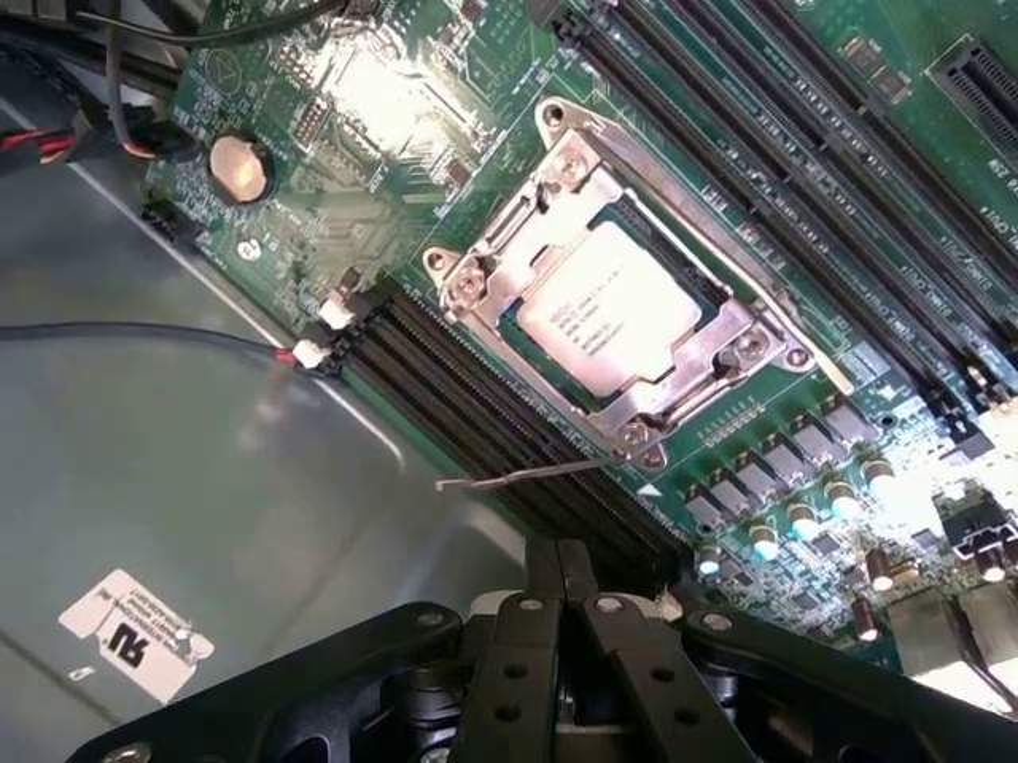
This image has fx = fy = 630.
Prompt: narrower than 2 centimeters, the small square silver-topped cpu @ x=613, y=310? True or false?
Response: False

Prompt: What's the distance from my viewpoint to the small square silver-topped cpu @ x=613, y=310, in centimeters?
Response: The small square silver-topped cpu @ x=613, y=310 sits about 18.0 centimeters away.

Prompt: camera to the green motherboard @ x=368, y=94 distance pls
(in centimeters)
Response: Somewhere near 18.0 centimeters.

Prompt: Depth of the white sticker @ x=134, y=636 from the viewer, in centimeters?
Response: The white sticker @ x=134, y=636 sits about 14.4 centimeters away.

